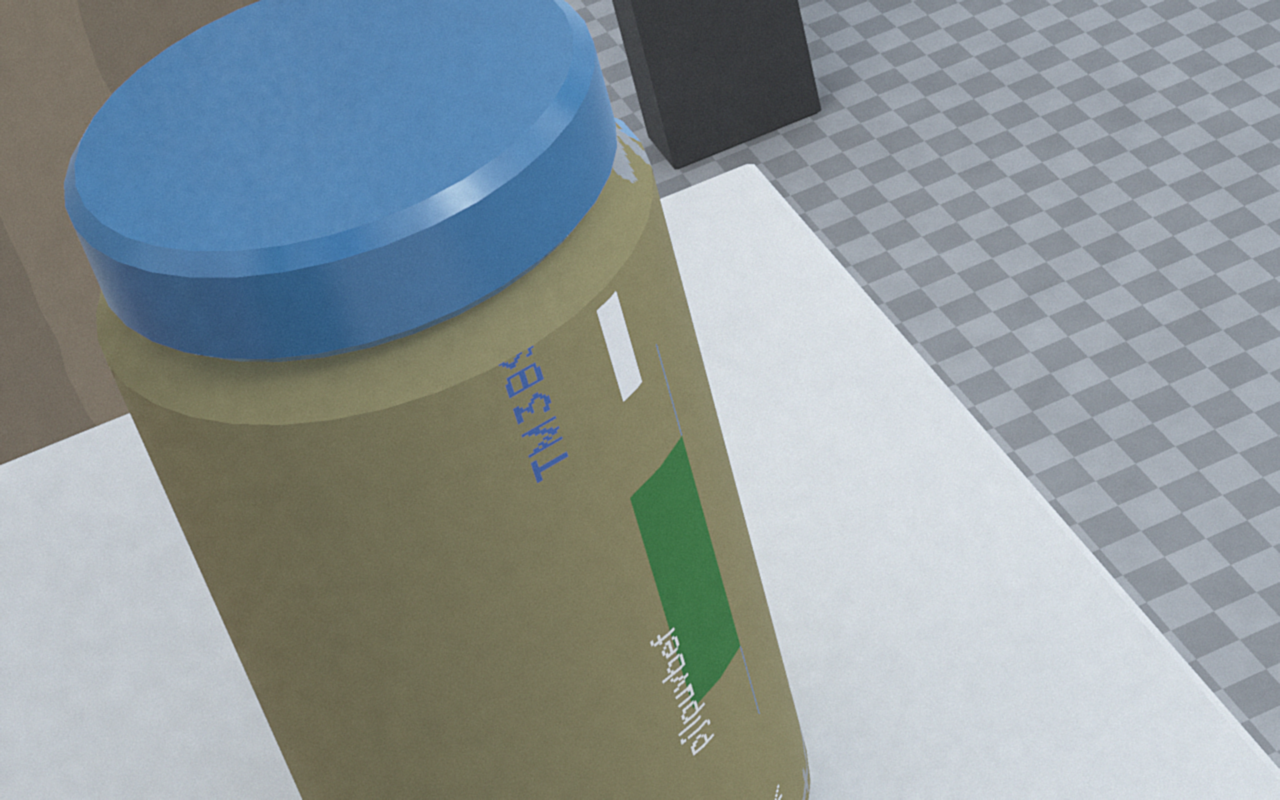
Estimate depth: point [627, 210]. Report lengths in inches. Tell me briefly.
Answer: Looks like 11.4in.
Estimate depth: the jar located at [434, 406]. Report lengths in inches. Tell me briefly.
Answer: Looks like 10.8in.
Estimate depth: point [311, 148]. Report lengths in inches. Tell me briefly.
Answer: Looks like 11.0in.
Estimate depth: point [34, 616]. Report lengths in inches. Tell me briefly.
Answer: Looks like 17.0in.
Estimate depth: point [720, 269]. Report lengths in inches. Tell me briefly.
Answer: Looks like 18.4in.
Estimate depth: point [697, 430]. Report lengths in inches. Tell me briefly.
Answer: Looks like 12.0in.
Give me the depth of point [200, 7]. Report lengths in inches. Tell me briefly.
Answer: Roughly 27.1in from the viewpoint.
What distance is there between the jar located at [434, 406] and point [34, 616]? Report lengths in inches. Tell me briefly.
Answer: About 7.2in.
